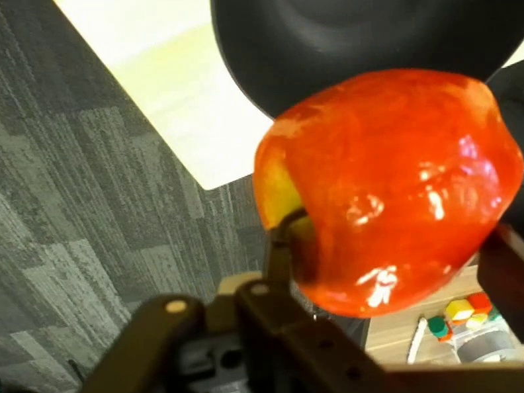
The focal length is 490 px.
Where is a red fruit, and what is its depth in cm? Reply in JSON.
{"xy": [395, 188], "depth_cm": 12.6}
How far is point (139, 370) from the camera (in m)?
0.090
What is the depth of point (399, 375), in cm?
9.1
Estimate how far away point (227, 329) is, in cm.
11.2
